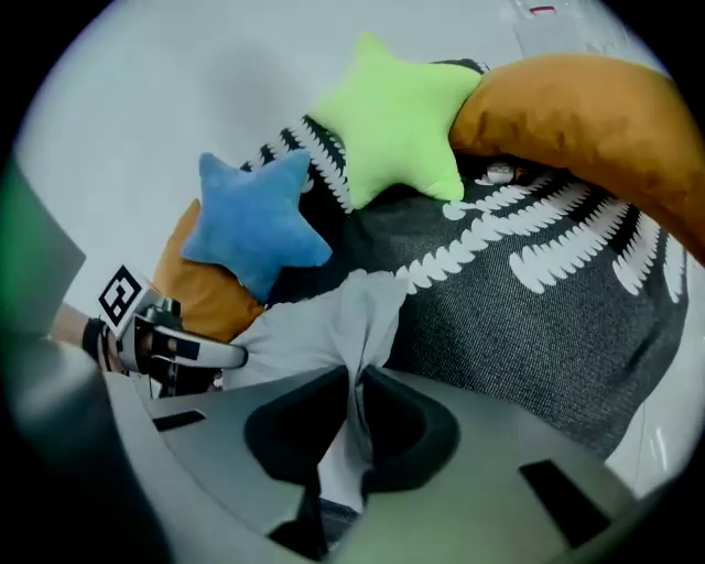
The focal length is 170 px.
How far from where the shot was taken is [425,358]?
0.445 feet

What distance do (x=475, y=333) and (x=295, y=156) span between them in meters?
0.405

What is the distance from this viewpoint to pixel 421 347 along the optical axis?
14.4 cm

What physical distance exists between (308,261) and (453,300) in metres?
0.295

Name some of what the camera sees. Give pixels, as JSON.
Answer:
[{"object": "black patterned blanket", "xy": [517, 321]}, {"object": "grey shorts", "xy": [318, 325]}]

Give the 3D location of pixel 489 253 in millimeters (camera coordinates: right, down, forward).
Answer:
(145, -30, 149)

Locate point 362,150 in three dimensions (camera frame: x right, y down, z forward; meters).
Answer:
(0.017, -0.237, 0.256)

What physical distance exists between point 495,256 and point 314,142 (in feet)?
1.384

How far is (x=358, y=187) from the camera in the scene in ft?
1.064

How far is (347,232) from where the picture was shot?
0.355 meters

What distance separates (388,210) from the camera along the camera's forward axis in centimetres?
31.0

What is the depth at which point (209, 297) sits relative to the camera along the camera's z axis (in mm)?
333

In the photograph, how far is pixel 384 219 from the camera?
0.295m

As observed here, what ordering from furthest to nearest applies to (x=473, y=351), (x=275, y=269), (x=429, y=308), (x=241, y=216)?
(x=275, y=269)
(x=241, y=216)
(x=429, y=308)
(x=473, y=351)

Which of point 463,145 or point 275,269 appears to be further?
point 275,269

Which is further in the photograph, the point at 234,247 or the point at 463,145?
the point at 234,247

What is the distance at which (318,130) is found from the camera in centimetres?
30.7

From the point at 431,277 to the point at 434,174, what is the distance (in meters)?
0.187
